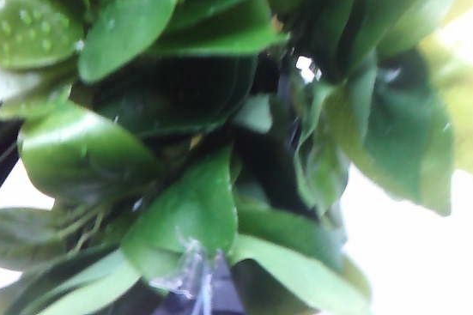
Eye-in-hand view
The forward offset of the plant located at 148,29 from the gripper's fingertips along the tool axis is 35 mm.
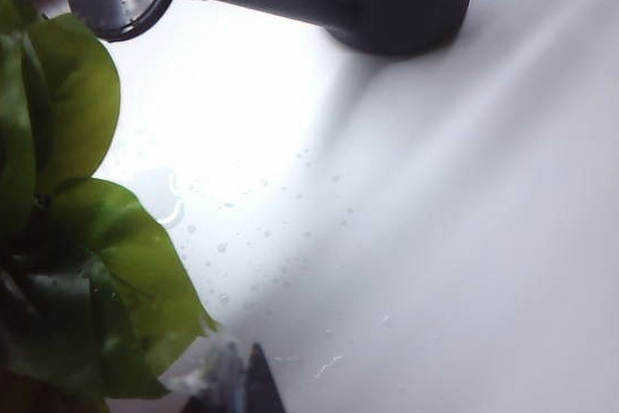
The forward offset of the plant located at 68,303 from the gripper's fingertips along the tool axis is 53 mm.
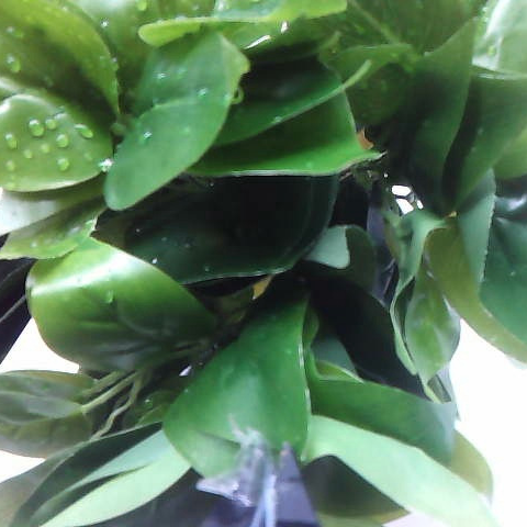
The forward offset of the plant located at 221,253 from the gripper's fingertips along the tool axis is 56 mm.
